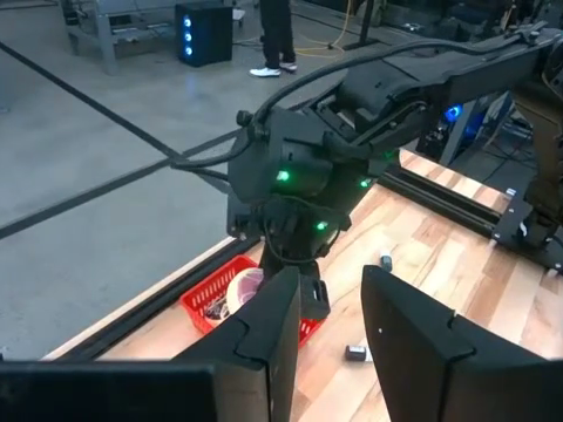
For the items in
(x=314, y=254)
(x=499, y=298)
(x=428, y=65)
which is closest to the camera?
(x=428, y=65)

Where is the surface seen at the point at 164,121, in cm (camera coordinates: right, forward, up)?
(-83.8, 278.3, 64.6)

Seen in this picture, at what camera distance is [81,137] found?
248.9cm

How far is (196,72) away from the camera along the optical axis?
3652mm

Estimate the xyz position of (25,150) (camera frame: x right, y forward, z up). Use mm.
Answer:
(-1520, 2318, 358)

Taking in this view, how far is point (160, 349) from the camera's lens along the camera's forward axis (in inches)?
18.82

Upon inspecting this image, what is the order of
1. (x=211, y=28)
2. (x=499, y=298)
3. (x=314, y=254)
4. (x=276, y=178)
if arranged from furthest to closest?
1. (x=211, y=28)
2. (x=499, y=298)
3. (x=314, y=254)
4. (x=276, y=178)

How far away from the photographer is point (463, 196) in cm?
78.6

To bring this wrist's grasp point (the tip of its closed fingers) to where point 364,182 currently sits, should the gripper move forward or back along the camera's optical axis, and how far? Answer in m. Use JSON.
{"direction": "forward", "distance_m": 0.229}

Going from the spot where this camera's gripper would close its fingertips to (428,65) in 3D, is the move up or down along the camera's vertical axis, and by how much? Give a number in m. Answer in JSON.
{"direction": "up", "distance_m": 0.149}

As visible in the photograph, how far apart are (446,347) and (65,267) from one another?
185.0 cm

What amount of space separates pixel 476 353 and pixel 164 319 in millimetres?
505

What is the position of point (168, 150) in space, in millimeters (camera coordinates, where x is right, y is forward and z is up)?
(-722, 2475, 386)

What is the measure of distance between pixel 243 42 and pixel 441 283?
4494mm

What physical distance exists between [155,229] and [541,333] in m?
1.668

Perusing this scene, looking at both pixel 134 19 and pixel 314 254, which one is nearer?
pixel 314 254

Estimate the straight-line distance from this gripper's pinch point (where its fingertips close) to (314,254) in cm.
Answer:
28.1

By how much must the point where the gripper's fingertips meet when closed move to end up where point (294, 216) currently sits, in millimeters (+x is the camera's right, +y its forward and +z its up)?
(-3, 243, 15)

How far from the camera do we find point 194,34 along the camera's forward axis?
3623 mm

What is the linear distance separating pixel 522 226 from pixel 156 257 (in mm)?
1464

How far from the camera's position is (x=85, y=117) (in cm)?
270.4

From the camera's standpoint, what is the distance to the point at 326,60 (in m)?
4.258

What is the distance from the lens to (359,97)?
12.28 inches

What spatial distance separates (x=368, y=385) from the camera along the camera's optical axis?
0.463 m

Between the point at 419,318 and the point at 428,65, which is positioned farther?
the point at 428,65

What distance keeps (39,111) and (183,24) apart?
156.6 cm
